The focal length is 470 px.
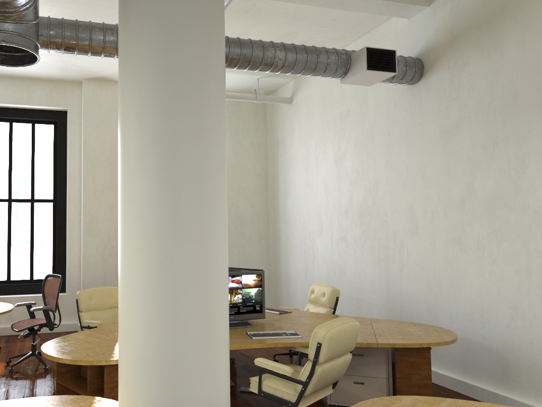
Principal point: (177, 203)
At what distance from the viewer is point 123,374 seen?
2.08 metres

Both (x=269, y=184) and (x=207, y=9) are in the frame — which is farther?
(x=269, y=184)

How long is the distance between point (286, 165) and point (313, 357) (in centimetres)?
560

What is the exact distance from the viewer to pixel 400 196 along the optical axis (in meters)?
5.85

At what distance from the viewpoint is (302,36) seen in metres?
6.60

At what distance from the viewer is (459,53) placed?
198 inches

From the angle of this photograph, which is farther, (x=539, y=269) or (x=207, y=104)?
(x=539, y=269)

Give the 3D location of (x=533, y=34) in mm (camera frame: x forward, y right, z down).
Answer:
(4269, 3238, -1538)

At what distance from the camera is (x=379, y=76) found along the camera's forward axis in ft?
17.0

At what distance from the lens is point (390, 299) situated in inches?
236

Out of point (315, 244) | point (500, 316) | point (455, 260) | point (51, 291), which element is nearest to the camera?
point (500, 316)

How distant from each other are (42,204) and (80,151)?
23.1ft

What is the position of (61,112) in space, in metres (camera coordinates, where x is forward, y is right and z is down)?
(8.60, -2.12, -1.66)

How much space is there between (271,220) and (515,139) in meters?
5.08

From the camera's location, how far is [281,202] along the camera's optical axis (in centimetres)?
884

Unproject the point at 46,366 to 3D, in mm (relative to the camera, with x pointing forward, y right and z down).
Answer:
(5835, -1621, 2030)

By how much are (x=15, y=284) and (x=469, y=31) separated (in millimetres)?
7490

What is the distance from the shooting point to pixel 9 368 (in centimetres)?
597

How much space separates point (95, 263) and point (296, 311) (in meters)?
3.82

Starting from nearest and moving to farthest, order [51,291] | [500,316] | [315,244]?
[500,316] → [51,291] → [315,244]

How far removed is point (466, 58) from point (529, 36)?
26.5 inches

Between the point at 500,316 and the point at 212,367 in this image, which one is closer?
the point at 212,367

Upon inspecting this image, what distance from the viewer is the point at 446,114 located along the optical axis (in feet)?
17.0
